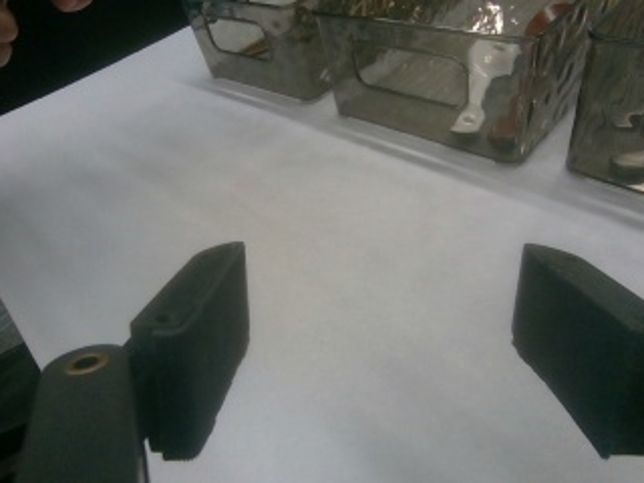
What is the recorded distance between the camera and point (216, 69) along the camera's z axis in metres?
0.428

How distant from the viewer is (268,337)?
211 millimetres

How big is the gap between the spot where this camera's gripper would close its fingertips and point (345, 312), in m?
0.102

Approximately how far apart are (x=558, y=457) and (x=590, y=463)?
1.0cm

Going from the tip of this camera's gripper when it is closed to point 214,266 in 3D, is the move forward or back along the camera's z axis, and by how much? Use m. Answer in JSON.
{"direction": "back", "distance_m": 0.022}

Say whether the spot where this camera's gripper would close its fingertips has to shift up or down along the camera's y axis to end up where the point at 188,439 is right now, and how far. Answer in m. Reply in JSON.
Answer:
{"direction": "down", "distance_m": 0.026}

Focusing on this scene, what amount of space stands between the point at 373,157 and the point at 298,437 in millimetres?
183

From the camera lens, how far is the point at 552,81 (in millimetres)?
235

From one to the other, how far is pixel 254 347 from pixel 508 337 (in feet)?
0.376

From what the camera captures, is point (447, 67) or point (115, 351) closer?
point (115, 351)

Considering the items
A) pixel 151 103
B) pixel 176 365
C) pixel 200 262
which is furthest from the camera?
pixel 151 103

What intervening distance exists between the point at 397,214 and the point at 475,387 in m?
0.109

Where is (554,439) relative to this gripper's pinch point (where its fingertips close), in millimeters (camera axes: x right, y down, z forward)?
(69, 64, 40)

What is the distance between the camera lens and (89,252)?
287 millimetres

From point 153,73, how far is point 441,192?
372 millimetres

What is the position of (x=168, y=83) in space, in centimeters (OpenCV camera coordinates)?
(-15.7, -16.2, 45.3)

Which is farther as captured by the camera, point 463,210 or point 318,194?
point 318,194

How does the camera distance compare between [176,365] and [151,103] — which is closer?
[176,365]

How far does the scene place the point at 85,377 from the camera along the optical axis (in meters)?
0.064

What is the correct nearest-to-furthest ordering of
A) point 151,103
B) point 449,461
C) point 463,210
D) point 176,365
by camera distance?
point 176,365 → point 449,461 → point 463,210 → point 151,103

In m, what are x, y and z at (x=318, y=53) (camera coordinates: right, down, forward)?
(-0.002, -0.148, 0.343)

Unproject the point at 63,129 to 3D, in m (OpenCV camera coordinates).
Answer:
(-0.247, -0.107, 0.428)

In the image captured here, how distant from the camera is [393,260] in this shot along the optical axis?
226 millimetres

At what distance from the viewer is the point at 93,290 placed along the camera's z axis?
0.857ft

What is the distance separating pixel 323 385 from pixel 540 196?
154 millimetres

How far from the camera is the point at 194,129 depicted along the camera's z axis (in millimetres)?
374

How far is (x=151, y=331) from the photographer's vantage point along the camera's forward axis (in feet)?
0.226
